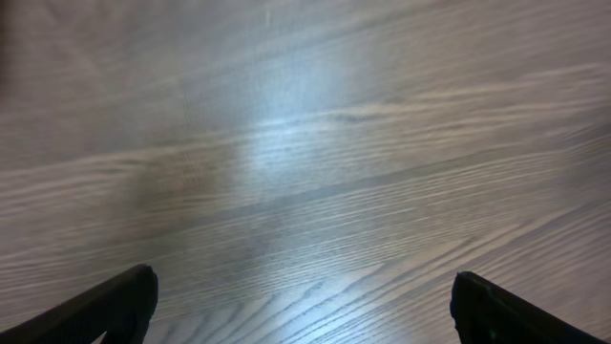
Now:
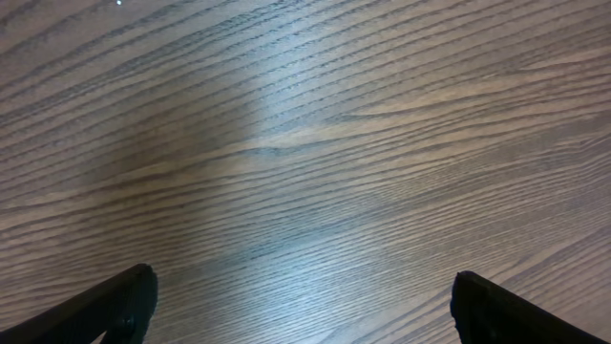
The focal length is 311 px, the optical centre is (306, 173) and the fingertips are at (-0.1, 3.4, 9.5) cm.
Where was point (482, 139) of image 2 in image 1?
[488, 123]
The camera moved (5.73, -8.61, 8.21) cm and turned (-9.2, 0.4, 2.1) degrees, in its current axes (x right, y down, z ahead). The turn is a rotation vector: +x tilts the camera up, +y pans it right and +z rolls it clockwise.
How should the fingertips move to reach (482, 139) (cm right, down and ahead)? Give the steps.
In image 1: (488, 123)
Lens distortion: small
With the camera's turn undone = (488, 123) rotated by (9.2, -0.4, -2.1) degrees = (490, 63)
Disparity in y = 63 - 139 = -76 px
Pixels from centre = 63 - 173 = -110 px
Depth = (focal length * move down - pixels from centre * move ahead) / disparity = (311 * (-8.61) - (-110) * 8.21) / (-76) = (-2677.71 - (-903.1)) / (-76) = -1774.61 / (-76) = 23.4 cm
Right of the camera = (x - centre x) * depth / focal length = (482 - 306) * 23.4 / 311 = 13.2 cm
Down from the camera = (y - centre y) * depth / focal length = (139 - 173) * 23.4 / 311 = -2.6 cm
Offset = (right, down, depth) - fingertips = (13.2, -2.6, 23.4) - (-0.1, 3.4, 9.5) = (13.3, -6.0, 13.9) cm
Would the fingertips close on that exact spot? no
